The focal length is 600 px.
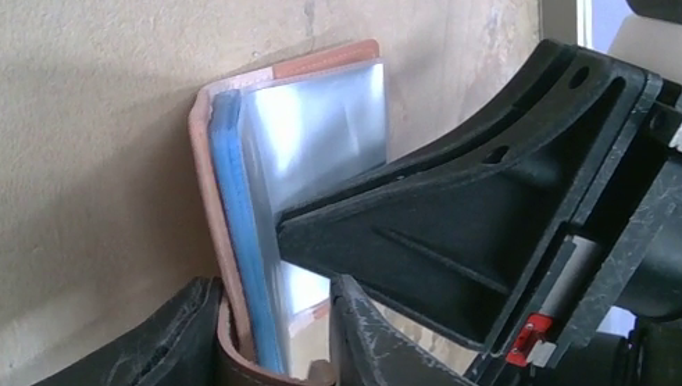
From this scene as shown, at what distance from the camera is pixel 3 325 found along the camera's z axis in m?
0.143

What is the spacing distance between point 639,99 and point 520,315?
0.074 meters

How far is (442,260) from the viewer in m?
0.196

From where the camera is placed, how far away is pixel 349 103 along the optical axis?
0.230 m

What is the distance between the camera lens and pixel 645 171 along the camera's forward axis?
183 mm

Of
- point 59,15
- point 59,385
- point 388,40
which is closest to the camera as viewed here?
point 59,385

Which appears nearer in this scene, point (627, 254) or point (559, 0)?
point (627, 254)

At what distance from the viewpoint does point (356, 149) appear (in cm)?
23.5

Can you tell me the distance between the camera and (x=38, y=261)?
0.489 feet

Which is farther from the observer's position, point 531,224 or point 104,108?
point 531,224

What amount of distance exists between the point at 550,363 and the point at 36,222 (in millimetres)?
162

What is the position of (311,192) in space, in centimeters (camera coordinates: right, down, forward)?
(-1.1, 0.0, 21.5)

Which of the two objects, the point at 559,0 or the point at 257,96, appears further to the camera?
the point at 559,0

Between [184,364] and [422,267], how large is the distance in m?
0.124

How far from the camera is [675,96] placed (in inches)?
7.12

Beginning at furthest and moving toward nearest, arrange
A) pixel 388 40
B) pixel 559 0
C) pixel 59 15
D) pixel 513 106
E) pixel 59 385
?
pixel 559 0 > pixel 388 40 > pixel 513 106 > pixel 59 15 > pixel 59 385

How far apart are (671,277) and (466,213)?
0.070m

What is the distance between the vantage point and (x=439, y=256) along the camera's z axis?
19.6 cm

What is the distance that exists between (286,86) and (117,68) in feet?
0.198

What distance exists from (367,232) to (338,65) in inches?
3.18

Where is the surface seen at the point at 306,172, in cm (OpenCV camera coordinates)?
(-1.3, -0.7, 21.2)

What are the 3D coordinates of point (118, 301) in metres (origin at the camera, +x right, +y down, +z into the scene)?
(-0.065, 0.032, 0.170)

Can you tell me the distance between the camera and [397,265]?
0.657 ft
